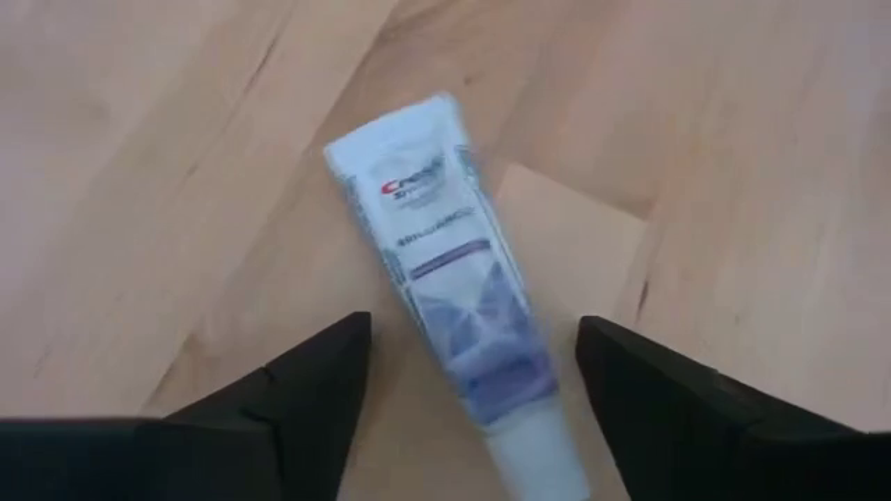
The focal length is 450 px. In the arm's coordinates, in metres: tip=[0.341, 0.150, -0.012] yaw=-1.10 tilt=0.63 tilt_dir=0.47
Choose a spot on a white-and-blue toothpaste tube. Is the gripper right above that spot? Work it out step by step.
White-and-blue toothpaste tube: pixel (433, 263)
Spot straight below the gripper: (486, 330)
Offset right in the image ≈ -0.012 m
Offset up in the image ≈ 0.013 m
Image right, in the arm's axes = (cos(yaw), sin(yaw)) = (cos(-1.10), sin(-1.10)) = (0.454, -0.891)
Image up, in the arm's axes = (-sin(yaw), cos(yaw)) = (0.891, 0.454)
Move = offset right · image right + offset up · image up = -0.012 · (0.454, -0.891) + 0.013 · (0.891, 0.454) = (0.006, 0.017) m
Target = tip + move = (0.341, 0.150) + (0.006, 0.017) = (0.347, 0.167) m
Length of the move = √(0.006² + 0.017²) = 0.018 m
Lined up (within 0.02 m)? 0.018 < 0.02, so yes
